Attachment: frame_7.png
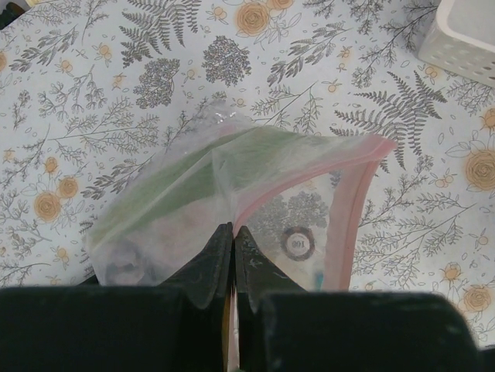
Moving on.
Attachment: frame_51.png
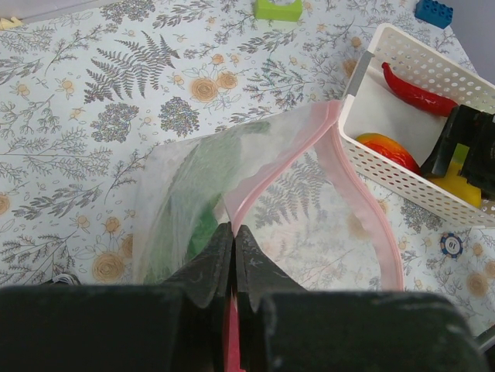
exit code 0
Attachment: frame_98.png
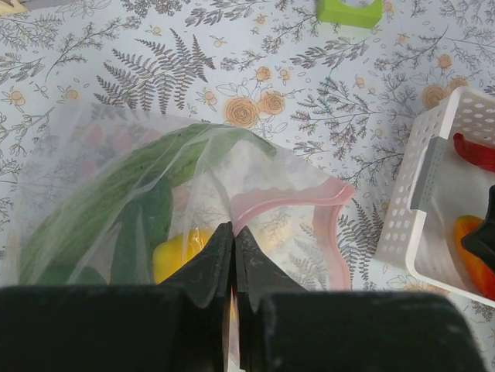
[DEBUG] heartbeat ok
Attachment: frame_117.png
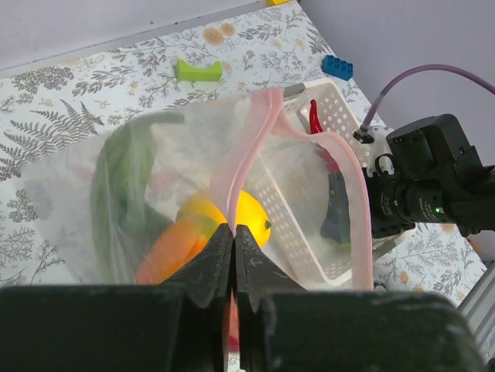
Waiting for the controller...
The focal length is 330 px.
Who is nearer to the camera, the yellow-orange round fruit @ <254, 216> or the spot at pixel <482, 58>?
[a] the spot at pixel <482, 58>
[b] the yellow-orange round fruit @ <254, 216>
b
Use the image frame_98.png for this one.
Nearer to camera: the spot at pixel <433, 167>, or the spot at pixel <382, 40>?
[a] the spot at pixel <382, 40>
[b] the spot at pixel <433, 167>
b
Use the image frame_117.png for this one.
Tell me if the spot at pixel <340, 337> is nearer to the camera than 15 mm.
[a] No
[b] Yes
a
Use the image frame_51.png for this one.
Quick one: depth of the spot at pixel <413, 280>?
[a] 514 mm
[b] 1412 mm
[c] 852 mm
a
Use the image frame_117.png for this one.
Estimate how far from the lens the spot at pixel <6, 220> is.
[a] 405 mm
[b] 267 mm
a
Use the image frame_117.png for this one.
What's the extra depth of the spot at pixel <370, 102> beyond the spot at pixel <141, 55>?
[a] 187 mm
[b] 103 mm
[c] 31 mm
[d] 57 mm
a
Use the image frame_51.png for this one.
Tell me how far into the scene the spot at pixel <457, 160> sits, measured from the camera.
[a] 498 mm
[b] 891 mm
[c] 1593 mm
a
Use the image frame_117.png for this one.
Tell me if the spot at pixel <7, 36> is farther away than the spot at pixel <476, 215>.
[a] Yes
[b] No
a
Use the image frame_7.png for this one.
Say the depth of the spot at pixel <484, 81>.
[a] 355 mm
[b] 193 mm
a
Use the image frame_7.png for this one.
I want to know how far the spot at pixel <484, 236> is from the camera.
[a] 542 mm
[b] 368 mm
b
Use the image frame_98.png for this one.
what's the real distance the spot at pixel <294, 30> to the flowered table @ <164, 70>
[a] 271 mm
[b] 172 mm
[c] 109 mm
b
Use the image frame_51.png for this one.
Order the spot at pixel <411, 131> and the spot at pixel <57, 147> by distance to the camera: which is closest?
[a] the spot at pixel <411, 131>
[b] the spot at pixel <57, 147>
b
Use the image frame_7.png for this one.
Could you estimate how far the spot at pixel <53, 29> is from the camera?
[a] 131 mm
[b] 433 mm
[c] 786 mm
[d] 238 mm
b
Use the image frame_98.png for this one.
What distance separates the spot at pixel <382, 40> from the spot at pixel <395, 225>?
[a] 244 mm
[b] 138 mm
a
